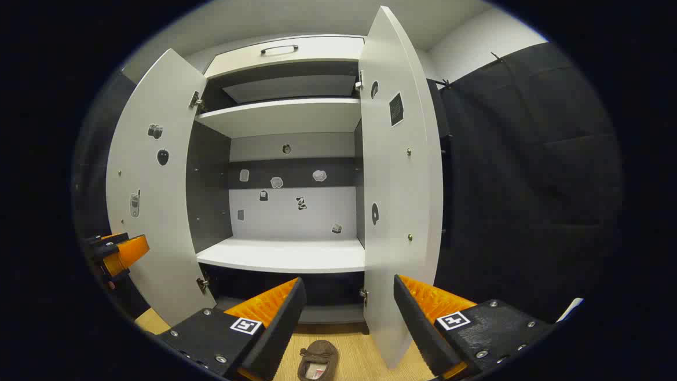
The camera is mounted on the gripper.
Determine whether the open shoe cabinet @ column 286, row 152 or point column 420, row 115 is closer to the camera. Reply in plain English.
Between the open shoe cabinet @ column 286, row 152 and point column 420, row 115, the one more in the foreground is point column 420, row 115.
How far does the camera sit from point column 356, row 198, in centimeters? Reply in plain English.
Point column 356, row 198 has a depth from the camera of 69.7 centimeters.
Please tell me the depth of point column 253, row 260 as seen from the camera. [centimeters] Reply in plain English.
Point column 253, row 260 lies at roughly 42.5 centimeters from the camera.
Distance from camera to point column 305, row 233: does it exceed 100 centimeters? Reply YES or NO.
NO
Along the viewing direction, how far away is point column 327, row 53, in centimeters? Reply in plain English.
Seen from the camera, point column 327, row 53 lies at a depth of 42.0 centimeters.
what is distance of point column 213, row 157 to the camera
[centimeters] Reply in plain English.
From the viewpoint of this photo, point column 213, row 157 is 54.6 centimeters away.
